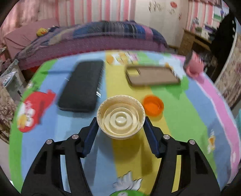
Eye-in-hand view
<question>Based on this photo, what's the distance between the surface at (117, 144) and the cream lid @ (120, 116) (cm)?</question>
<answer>4.5 cm</answer>
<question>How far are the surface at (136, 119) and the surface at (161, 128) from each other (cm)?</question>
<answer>6.2 cm</answer>
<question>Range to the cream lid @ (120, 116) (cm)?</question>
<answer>10.9 cm</answer>
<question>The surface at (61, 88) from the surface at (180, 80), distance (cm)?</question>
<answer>31.1 cm</answer>
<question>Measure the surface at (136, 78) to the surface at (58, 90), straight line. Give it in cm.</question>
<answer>18.6 cm</answer>
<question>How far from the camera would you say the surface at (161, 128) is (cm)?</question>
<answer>13.8 cm</answer>
